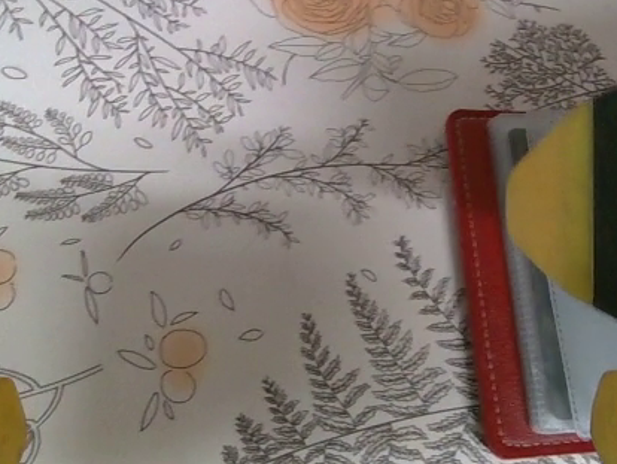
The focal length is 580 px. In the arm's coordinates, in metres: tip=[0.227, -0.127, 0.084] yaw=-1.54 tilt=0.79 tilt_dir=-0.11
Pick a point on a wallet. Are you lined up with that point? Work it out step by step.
Wallet: pixel (547, 346)
Spot straight below the gripper: (272, 395)
Error right in the image: about 0.076 m
Error up in the image: about 0.012 m
Image right, in the arm's axes = (cos(yaw), sin(yaw)) = (cos(-1.54), sin(-1.54)) = (0.031, -1.000)
Image up, in the arm's axes = (-sin(yaw), cos(yaw)) = (1.000, 0.031)
Move = error right * image right + error up * image up = 0.076 * (0.031, -1.000) + 0.012 * (1.000, 0.031) = (0.014, -0.076) m
New position = tip + move = (0.227, -0.127) + (0.014, -0.076) = (0.241, -0.203) m
Length of the move = sqrt(0.014^2 + (-0.076)^2) = 0.077 m
Lined up (within 0.02 m)? 0.077 >= 0.02, so no
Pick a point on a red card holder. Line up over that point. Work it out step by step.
Red card holder: pixel (510, 436)
Spot straight below the gripper: (272, 395)
Error right in the image: about 0.065 m
Error up in the image: about -0.012 m
Image right, in the arm's axes = (cos(yaw), sin(yaw)) = (cos(-1.54), sin(-1.54)) = (0.031, -1.000)
Image up, in the arm's axes = (-sin(yaw), cos(yaw)) = (1.000, 0.031)
Move = error right * image right + error up * image up = 0.065 * (0.031, -1.000) + (-0.012) * (1.000, 0.031) = (-0.010, -0.065) m
New position = tip + move = (0.227, -0.127) + (-0.010, -0.065) = (0.217, -0.192) m
Length of the move = sqrt((-0.010)^2 + (-0.065)^2) = 0.066 m
Lined up to begin with (within 0.02 m)? 0.066 >= 0.02, so no
